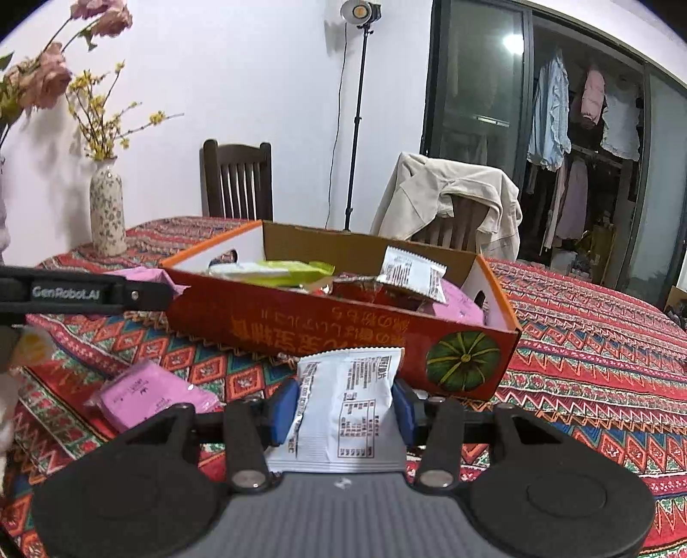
> How much farther away does point 568,147 sit than point 253,115? A rough figure will do.
I'd say 80 cm.
> In this picture, how far from the camera is point 536,152? A rough figure will do.
It's about 200 cm away.
> The white snack packet seen at 348,408 is it farther from camera than point 486,408?
nope
